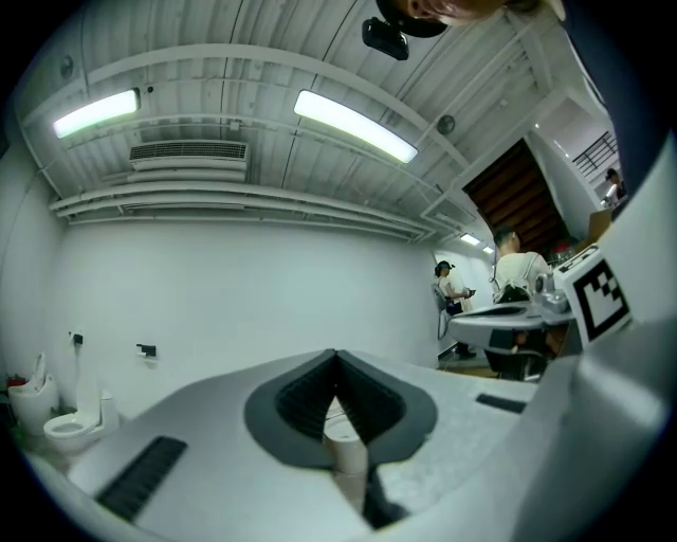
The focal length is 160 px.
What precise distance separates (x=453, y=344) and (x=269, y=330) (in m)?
3.13

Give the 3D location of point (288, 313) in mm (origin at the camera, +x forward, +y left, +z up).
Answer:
(1547, 498, -435)

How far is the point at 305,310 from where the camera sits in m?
1.64

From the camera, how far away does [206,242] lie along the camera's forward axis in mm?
1423

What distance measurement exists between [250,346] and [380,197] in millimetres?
2516

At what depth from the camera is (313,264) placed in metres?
1.90

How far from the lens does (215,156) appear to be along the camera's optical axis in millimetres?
1000

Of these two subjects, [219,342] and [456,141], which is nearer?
[219,342]

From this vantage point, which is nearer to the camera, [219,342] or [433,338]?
[219,342]

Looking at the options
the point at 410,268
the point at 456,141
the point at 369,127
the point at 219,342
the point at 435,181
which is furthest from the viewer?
the point at 410,268

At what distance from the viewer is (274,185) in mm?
1770

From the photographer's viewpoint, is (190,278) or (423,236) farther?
(423,236)

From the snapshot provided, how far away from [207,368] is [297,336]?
892mm

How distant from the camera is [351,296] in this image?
1949mm

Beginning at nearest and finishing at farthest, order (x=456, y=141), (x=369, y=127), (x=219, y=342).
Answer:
(x=369, y=127)
(x=219, y=342)
(x=456, y=141)

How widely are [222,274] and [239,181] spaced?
3.163ft

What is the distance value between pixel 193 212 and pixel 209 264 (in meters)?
0.73

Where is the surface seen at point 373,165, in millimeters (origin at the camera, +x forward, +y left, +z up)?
(1718, -447, 1293)

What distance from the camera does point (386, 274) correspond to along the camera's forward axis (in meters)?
2.36

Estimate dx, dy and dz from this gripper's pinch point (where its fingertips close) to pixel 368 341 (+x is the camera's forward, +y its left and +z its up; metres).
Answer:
(1.690, -0.366, -0.791)

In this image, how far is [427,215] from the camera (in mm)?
2419

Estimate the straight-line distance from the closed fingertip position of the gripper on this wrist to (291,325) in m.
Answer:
1.56

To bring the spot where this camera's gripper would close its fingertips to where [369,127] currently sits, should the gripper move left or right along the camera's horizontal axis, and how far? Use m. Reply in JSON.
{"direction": "right", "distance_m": 0.248}

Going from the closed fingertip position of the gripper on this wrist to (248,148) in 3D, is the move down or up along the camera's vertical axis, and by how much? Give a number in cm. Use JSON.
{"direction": "up", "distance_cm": 114.7}

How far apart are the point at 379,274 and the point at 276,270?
1421mm

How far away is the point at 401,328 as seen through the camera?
2.08m

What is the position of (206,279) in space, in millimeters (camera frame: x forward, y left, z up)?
(1305, 1278, -87)
